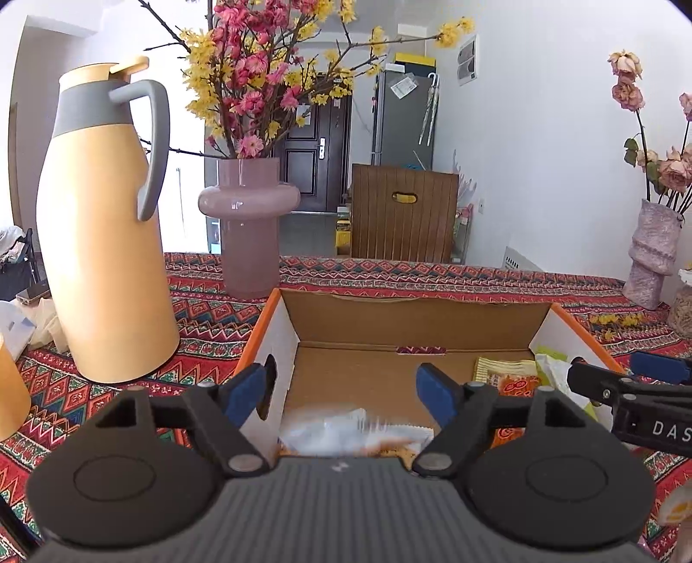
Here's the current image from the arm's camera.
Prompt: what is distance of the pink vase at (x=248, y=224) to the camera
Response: Around 42.5 cm.

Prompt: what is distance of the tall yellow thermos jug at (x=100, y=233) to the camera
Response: Around 21.8 cm.

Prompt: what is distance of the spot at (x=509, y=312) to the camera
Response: Around 33.6 cm.

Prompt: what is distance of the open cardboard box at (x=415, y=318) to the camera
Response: Around 34.2 cm.

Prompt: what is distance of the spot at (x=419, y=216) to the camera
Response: Around 114.1 cm.

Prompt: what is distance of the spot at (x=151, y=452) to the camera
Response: Around 5.5 cm.

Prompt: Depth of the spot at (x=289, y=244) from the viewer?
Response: About 326.2 cm from the camera.

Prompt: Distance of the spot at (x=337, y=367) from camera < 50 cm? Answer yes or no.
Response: Yes

